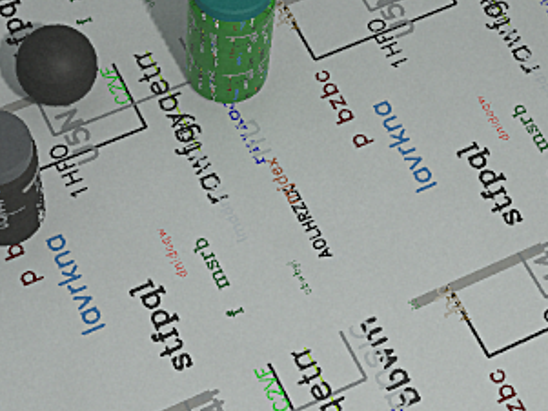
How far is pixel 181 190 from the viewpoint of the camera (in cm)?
128.4

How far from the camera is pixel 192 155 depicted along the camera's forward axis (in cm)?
129.9

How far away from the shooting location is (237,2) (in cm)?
120.2

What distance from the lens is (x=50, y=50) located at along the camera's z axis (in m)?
1.257

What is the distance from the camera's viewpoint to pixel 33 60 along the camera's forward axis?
4.131 feet

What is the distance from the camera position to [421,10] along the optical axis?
137.5cm

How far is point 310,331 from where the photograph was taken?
48.73 inches
